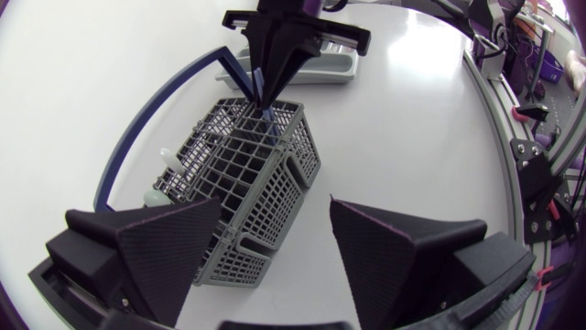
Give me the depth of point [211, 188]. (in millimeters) About 200 mm.
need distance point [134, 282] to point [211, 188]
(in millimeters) About 166 mm.
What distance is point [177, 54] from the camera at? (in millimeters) About 646 mm.
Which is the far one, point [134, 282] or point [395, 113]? Point [395, 113].
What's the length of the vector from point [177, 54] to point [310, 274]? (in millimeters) About 792 mm.
